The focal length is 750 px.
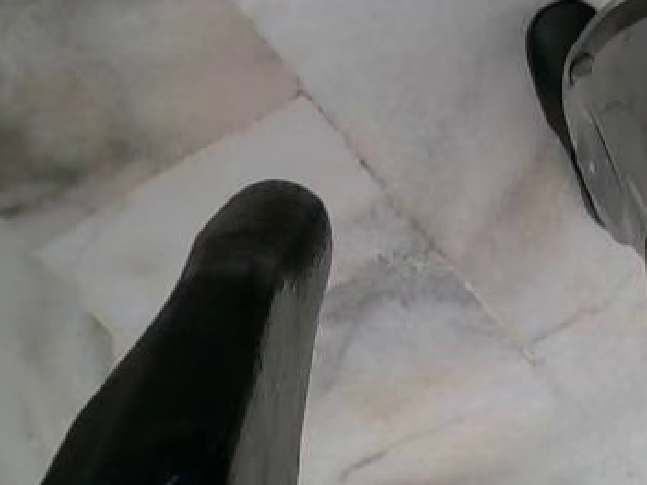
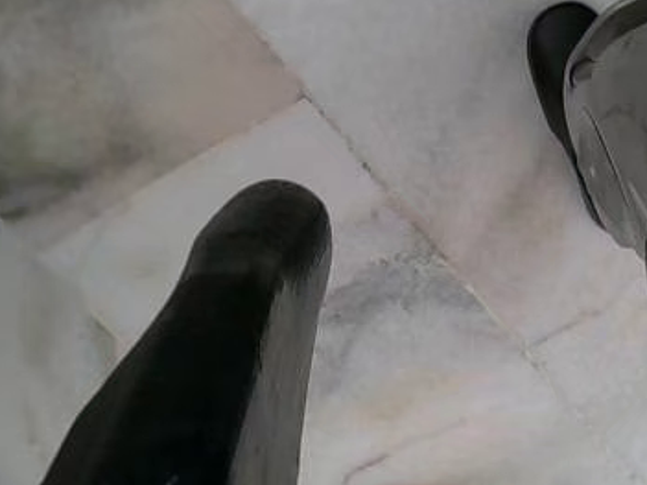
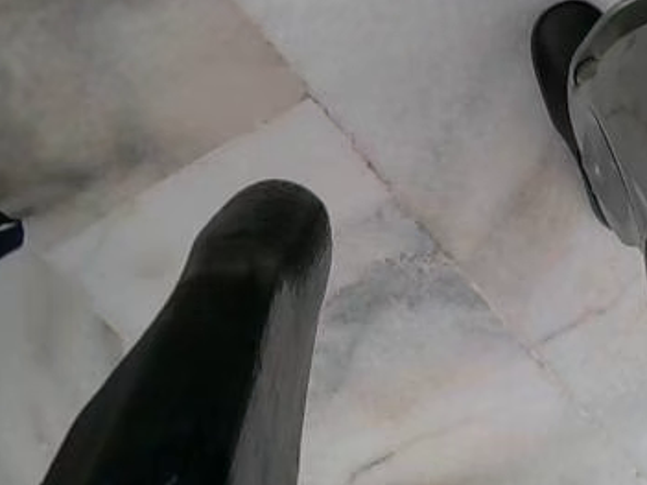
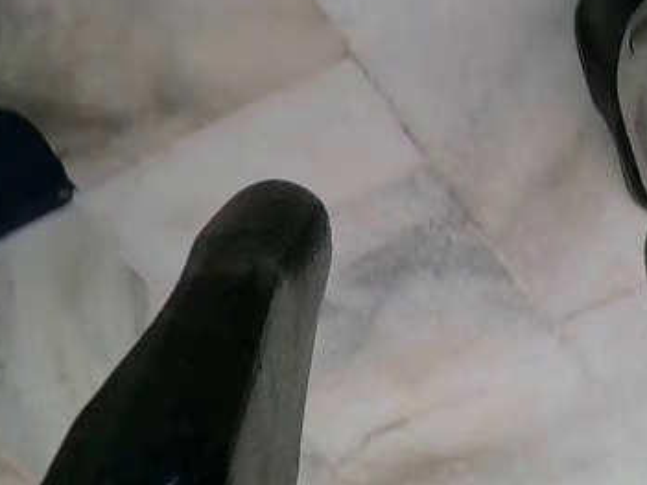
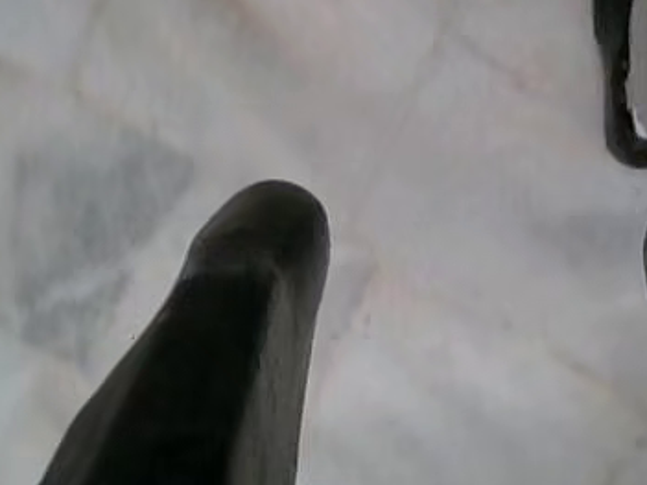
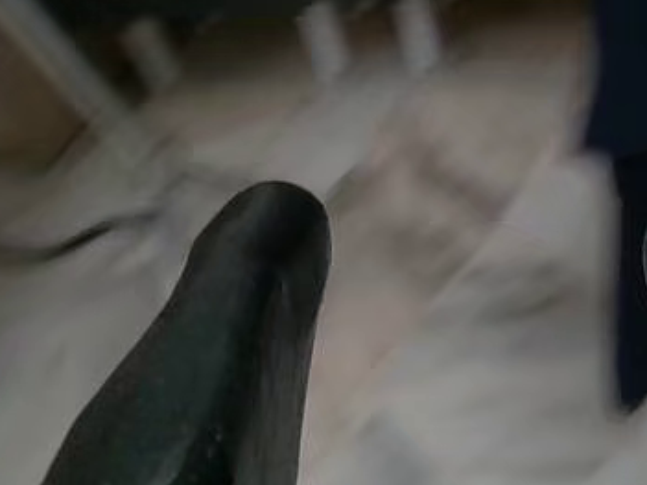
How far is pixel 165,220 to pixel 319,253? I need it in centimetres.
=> 81.2cm
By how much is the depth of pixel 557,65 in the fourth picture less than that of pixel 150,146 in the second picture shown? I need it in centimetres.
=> 9.6cm
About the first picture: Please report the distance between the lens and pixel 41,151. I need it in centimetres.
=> 68.5cm
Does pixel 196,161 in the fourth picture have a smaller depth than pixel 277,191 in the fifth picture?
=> no
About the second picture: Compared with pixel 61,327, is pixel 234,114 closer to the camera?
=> yes
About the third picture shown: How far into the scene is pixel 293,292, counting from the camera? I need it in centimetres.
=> 8.6cm
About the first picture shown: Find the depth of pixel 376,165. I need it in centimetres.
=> 62.3cm
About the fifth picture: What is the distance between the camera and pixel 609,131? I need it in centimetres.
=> 56.8cm
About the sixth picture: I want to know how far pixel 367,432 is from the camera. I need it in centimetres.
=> 91.9cm
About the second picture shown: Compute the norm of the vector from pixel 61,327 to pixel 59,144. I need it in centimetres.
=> 17.3cm
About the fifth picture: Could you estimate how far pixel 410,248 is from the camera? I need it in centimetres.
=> 64.2cm
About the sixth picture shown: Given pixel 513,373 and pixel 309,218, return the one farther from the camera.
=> pixel 513,373
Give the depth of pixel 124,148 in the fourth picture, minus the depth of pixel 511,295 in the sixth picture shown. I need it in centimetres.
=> -27.8cm
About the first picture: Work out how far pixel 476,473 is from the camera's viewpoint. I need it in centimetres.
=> 70.2cm
